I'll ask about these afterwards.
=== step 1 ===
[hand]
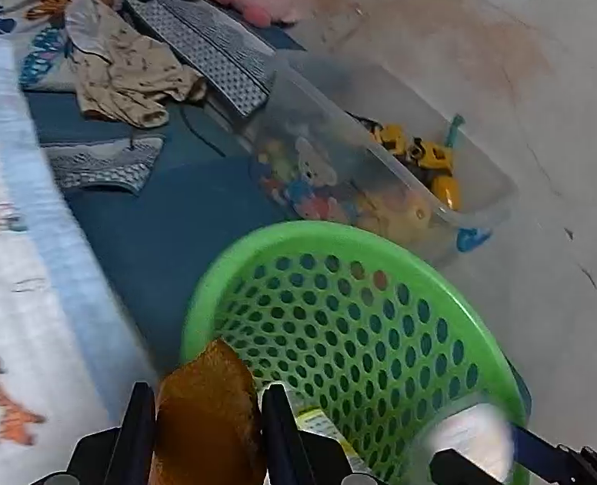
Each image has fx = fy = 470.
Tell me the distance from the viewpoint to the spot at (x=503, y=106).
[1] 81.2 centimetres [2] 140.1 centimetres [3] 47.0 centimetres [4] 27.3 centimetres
1

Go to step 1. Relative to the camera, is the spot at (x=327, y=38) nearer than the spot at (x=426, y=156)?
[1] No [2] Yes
1

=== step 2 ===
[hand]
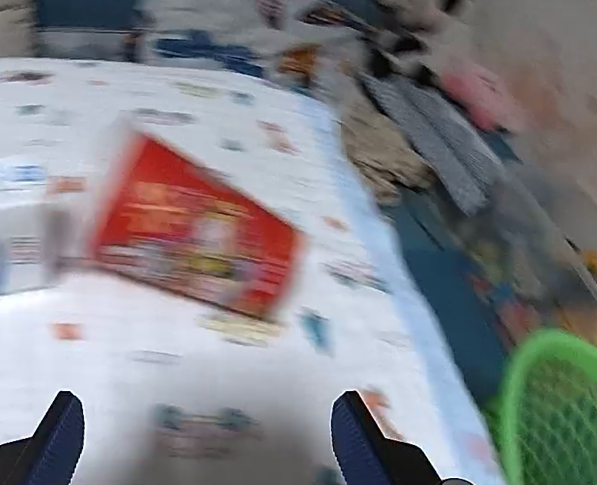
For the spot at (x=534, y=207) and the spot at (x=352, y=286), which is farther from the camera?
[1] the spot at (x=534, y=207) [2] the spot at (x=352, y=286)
1

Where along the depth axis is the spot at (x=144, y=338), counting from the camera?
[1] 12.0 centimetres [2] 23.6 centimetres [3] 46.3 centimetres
2

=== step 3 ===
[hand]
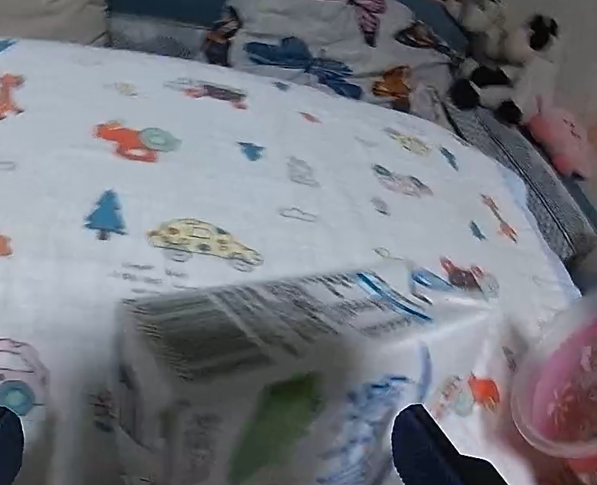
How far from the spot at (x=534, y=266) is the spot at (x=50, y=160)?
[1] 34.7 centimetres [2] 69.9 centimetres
1

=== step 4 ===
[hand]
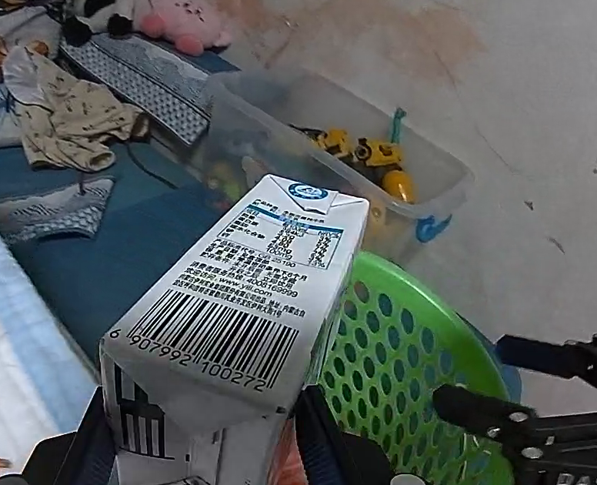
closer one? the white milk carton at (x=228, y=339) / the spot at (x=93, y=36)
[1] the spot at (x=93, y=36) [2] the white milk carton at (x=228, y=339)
2

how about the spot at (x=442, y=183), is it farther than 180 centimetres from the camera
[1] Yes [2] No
2

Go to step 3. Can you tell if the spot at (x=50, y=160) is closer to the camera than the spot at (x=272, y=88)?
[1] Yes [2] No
1

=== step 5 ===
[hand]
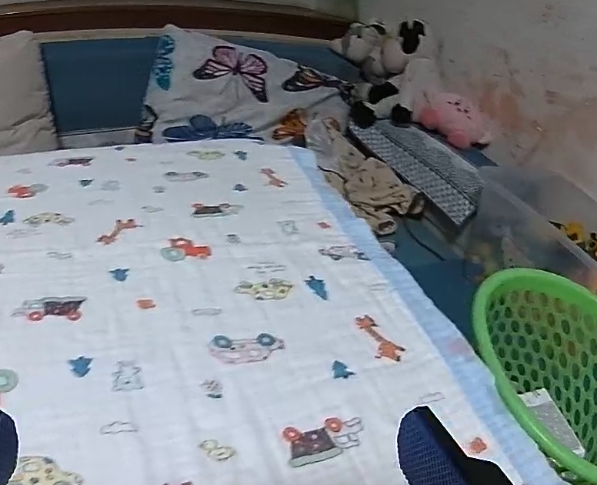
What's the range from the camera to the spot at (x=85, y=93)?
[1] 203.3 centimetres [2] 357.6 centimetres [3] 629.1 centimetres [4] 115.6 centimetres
4

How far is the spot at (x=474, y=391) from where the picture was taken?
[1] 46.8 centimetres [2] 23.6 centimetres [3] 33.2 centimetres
3

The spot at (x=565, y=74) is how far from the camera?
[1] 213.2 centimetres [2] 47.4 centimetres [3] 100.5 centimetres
3

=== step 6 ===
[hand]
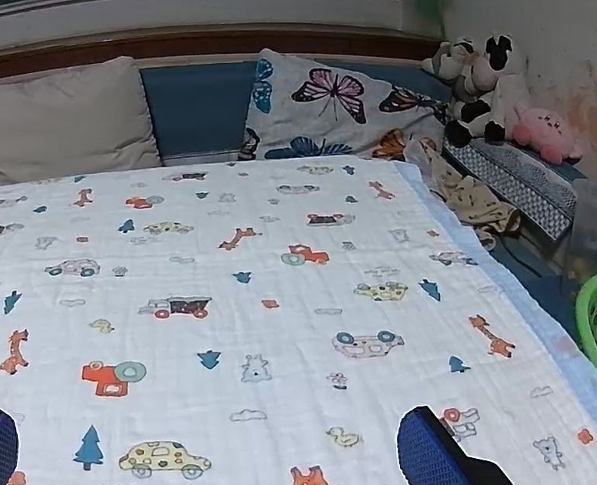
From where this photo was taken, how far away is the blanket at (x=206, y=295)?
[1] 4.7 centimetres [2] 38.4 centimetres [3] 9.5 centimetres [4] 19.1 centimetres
2

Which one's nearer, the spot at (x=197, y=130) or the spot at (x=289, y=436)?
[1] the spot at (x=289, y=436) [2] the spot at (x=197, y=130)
1

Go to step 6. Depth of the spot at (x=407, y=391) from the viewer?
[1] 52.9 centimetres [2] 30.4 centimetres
2

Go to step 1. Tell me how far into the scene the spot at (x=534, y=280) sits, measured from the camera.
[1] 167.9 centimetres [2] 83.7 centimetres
2

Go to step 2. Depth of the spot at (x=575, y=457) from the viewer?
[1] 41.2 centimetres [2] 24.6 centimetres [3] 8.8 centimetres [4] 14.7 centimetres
1

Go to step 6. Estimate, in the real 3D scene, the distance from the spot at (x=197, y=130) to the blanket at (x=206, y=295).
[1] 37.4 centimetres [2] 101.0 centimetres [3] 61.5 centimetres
2

